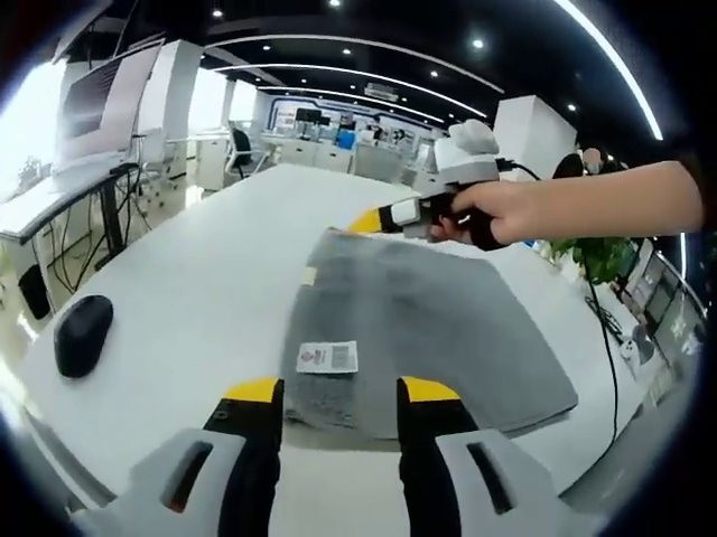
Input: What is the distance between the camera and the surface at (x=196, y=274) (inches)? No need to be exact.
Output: 10 in
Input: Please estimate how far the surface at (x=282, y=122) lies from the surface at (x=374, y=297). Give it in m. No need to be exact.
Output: 6.84 m
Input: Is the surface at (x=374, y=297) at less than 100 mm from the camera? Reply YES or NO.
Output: NO
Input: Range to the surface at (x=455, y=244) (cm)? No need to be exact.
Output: 54 cm
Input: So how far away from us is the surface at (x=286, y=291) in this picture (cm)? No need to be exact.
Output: 26 cm
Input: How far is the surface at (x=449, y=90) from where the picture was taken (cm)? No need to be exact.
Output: 361 cm
